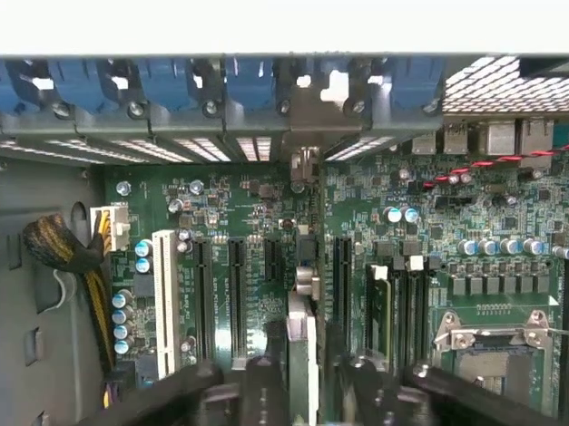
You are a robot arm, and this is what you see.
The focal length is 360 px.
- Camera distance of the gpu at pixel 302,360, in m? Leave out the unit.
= 0.137
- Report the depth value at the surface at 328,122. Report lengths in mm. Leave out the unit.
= 101
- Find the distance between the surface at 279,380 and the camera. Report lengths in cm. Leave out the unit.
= 8.9
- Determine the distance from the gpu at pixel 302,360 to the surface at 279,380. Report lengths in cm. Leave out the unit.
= 5.1
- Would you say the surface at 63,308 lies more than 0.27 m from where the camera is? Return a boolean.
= False
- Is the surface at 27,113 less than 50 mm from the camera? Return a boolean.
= False
